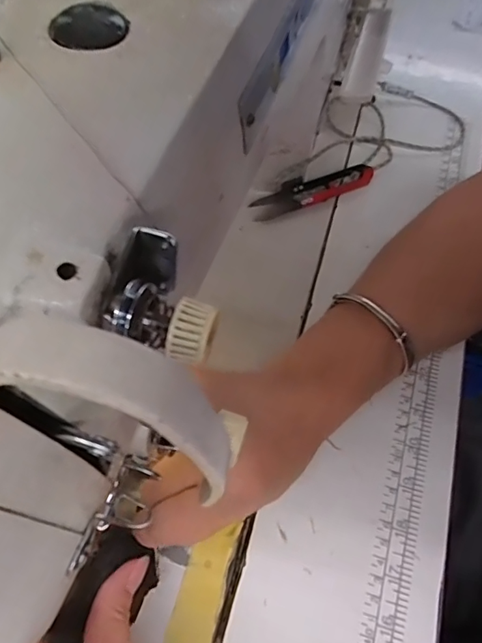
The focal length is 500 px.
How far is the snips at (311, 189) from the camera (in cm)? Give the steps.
Edges: (249, 207), (372, 167)
True size ≈ 10.5 cm
Apparent size = √((372 − 249)² + (207 − 167)²) = 129 px
Distance from the camera = focal length × true size / apparent size = 500 × 10.5 / 129 = 40.7 cm
